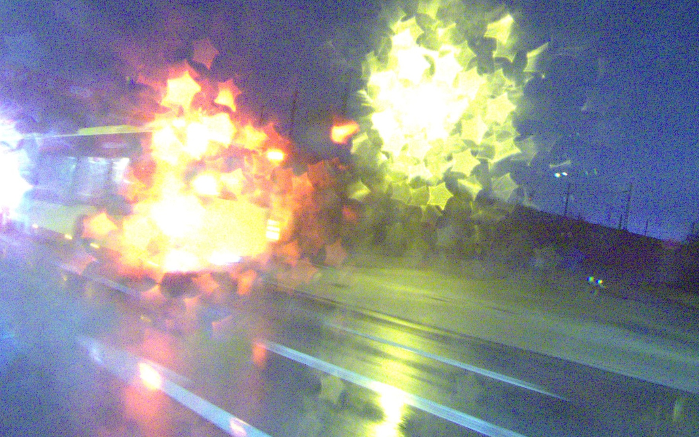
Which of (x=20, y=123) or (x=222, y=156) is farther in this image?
(x=20, y=123)

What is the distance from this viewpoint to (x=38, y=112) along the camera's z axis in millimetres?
25626

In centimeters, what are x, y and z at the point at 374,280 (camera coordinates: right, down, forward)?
(79, 189, 1229)

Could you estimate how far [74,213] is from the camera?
8.82 m

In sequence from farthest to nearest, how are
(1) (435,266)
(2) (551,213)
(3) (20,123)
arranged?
(2) (551,213) → (3) (20,123) → (1) (435,266)

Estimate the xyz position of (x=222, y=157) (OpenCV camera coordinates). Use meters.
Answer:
(-2.27, -1.04, 6.98)

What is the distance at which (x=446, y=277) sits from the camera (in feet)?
50.2

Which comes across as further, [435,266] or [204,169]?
[435,266]

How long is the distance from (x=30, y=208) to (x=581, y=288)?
71.4 feet

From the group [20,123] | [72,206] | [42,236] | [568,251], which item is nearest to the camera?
[72,206]

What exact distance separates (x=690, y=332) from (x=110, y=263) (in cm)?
1428

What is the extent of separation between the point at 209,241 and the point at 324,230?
53.9 feet

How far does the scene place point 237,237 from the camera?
7.36 metres

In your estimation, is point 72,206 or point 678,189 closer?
point 72,206

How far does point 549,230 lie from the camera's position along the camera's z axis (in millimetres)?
50757

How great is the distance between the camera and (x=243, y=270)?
24.7 ft

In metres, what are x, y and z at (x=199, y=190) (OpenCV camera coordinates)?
(-2.57, -0.46, 6.67)

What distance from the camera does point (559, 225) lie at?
174ft

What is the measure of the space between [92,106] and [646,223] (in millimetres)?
35214

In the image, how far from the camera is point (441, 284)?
13.4m

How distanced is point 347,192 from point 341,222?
17.9 ft

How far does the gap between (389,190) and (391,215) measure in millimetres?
4927

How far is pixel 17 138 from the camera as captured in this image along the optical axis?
41.8 feet
